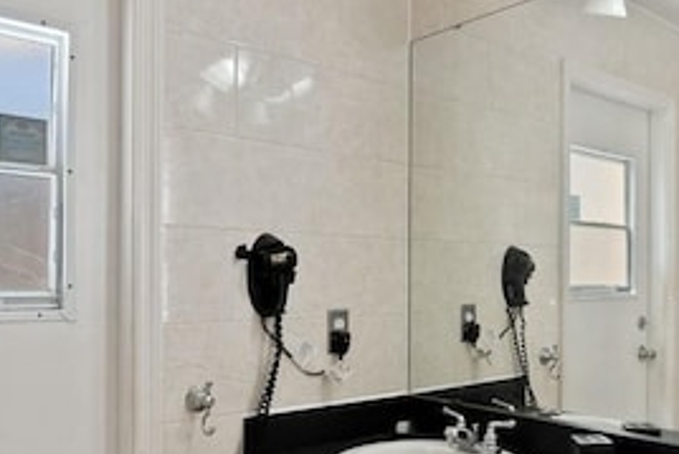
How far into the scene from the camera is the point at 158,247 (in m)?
1.70

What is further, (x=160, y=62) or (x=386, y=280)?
(x=386, y=280)

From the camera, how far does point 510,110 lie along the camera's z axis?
6.74ft

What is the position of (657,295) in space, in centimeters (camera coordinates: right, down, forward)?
(78, 17, 166)

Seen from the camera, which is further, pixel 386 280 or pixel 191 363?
pixel 386 280

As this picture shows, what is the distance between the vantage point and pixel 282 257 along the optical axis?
1828 millimetres

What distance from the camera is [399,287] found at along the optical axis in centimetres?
218

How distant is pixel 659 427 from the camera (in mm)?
1567

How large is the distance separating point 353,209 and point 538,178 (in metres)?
0.53

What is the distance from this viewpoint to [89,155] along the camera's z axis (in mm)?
1720

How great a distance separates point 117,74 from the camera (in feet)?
5.78

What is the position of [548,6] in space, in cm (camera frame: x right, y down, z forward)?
(56, -57, 191)

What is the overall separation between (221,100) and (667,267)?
1.16 meters

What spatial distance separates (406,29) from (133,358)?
1304 millimetres

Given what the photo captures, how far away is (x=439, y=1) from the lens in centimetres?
221

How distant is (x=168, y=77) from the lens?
5.81 feet

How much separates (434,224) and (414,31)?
0.60 meters

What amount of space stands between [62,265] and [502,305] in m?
1.16

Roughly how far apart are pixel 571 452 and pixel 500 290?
0.57m

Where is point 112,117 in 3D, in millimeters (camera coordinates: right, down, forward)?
(-518, -241, 1755)
